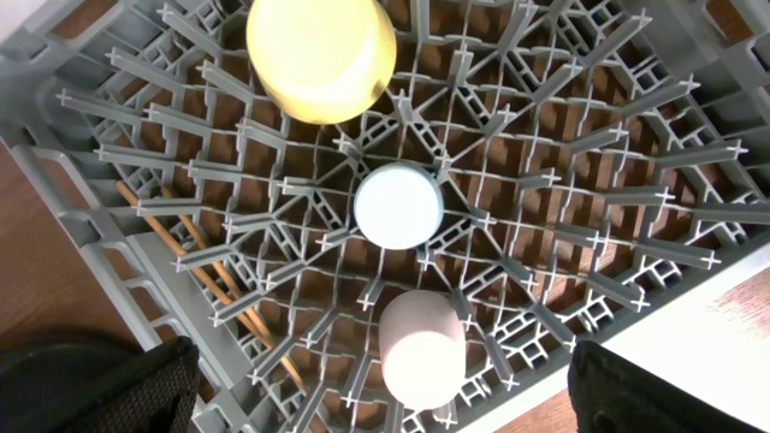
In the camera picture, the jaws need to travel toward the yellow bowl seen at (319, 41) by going up.
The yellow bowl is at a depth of 28.1 centimeters.
